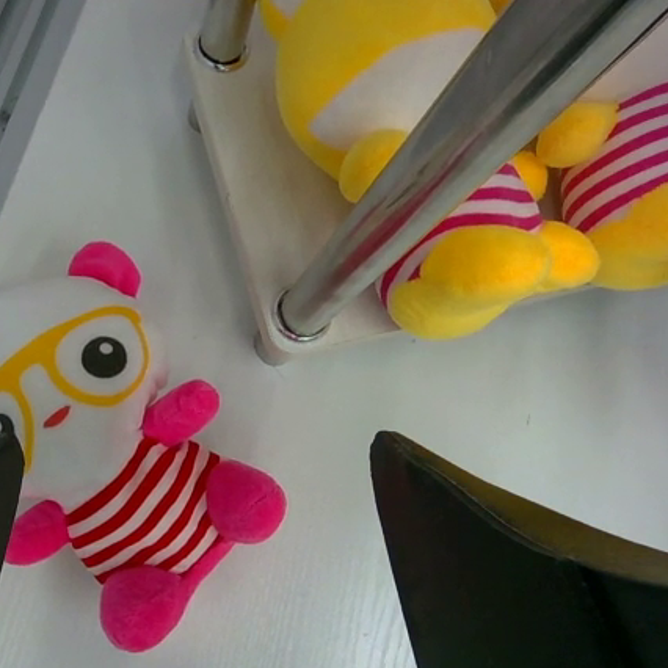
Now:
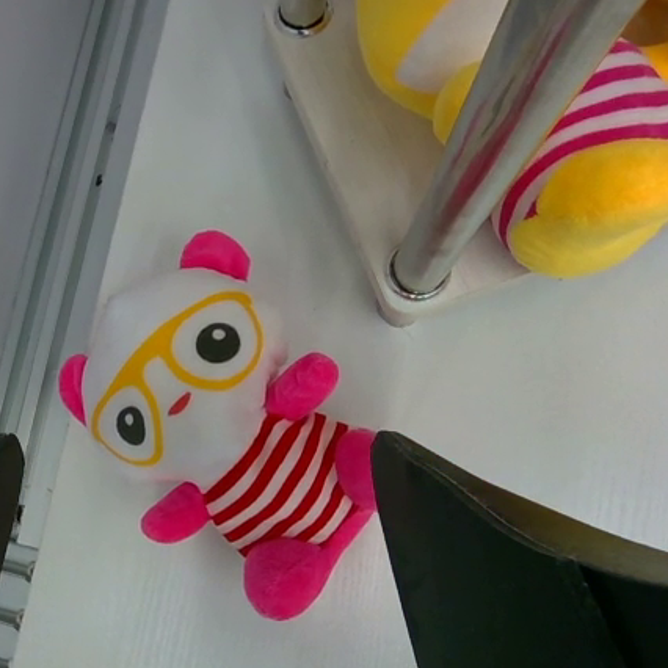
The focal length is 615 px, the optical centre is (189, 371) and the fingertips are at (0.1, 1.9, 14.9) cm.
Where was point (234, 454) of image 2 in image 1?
[105, 475]
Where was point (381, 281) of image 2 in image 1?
[268, 318]
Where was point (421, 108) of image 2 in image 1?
[326, 163]
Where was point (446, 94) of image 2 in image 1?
[355, 154]
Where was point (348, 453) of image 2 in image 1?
[222, 483]
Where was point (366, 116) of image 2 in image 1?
[270, 160]
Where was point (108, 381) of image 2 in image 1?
out of view
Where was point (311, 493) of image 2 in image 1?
[179, 521]
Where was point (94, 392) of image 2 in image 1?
out of view
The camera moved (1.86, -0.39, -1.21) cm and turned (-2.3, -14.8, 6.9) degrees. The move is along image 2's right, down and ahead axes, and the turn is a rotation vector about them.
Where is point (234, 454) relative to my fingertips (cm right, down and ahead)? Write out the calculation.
Match in image 1: (105, 475)
Lens distortion: small
Corrected for the turn = (105, 475) rotated by (2.3, 14.8, -6.9) degrees = (276, 449)
Disparity in x = 276 - 234 = 42 px
Pixels from centre = 276 - 189 = 87 px
Depth = (focal length * move right - pixels from centre * move ahead) / disparity = (615 * 1.86 - 87 * (-1.21)) / 42 = (1143.9 - (-105.27)) / 42 = 1249.17 / 42 = 29.7 cm
Right of the camera = (x - centre x) * depth / focal length = (234 - 189) * 29.7 / 615 = 2.2 cm
Down from the camera = (y - centre y) * depth / focal length = (454 - 371) * 29.7 / 615 = 4.0 cm
Offset = (right, down, depth) - fingertips = (2.2, 4.0, 29.7) - (0.1, 1.9, 14.9) = (2.1, 2.1, 14.8) cm
Is that point where the fingertips would close? no
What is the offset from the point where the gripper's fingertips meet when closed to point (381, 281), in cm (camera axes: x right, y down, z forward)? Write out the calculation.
Match in image 1: (268, 318)
Lens distortion: small
Corrected for the turn = (268, 318) rotated by (2.3, 14.8, -6.9) degrees = (430, 269)
Disparity in x = 430 - 381 = 49 px
Pixels from centre = 430 - 189 = 241 px
Depth = (focal length * move right - pixels from centre * move ahead) / disparity = (615 * 1.86 - 241 * (-1.21)) / 49 = (1143.9 - (-291.61)) / 49 = 1435.51 / 49 = 29.3 cm
Right of the camera = (x - centre x) * depth / focal length = (381 - 189) * 29.3 / 615 = 9.1 cm
Down from the camera = (y - centre y) * depth / focal length = (281 - 371) * 29.3 / 615 = -4.3 cm
Offset = (right, down, depth) - fingertips = (9.1, -4.3, 29.3) - (0.1, 1.9, 14.9) = (9.0, -6.2, 14.4) cm
Is that point where the fingertips would close? no
